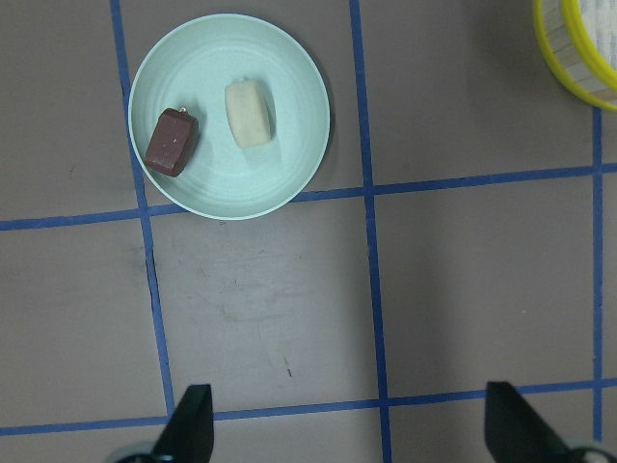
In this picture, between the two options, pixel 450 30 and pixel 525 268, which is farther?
pixel 525 268

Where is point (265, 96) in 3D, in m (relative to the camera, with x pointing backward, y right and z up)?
(-0.461, -0.049, 0.138)

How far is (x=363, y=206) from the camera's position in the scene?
0.475m

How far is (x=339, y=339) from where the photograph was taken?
0.494 meters

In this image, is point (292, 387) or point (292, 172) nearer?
point (292, 172)

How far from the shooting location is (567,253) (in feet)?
1.572

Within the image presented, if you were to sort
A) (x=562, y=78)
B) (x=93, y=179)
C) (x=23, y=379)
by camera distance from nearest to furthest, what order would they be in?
1. (x=562, y=78)
2. (x=93, y=179)
3. (x=23, y=379)

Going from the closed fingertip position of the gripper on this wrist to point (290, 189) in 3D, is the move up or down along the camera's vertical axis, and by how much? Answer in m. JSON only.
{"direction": "up", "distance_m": 0.101}

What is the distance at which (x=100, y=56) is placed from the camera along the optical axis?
0.458m

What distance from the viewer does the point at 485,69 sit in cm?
45.6

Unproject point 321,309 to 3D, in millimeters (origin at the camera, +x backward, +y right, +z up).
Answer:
(-490, 10, -86)

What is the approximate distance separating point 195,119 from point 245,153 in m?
0.062

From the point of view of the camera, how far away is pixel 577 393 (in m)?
0.499

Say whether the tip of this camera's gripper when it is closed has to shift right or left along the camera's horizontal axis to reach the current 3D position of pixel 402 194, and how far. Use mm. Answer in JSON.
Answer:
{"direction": "right", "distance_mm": 83}

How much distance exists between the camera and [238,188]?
471 millimetres

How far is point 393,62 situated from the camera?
1.495ft

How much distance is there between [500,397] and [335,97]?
37.8 centimetres

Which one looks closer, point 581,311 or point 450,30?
point 450,30

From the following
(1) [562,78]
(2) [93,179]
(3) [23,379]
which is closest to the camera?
(1) [562,78]

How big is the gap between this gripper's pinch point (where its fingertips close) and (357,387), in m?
0.363

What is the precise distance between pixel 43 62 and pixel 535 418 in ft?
1.738

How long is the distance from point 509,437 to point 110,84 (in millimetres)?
477

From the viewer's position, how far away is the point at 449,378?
1.636 ft

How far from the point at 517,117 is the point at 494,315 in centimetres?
21.3

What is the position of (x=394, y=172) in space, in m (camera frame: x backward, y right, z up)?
(-0.470, 0.087, 0.062)

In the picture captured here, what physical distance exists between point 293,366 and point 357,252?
147mm

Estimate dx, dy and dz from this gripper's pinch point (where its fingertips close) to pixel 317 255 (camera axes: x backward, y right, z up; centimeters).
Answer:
(-32.2, -0.6, 3.2)
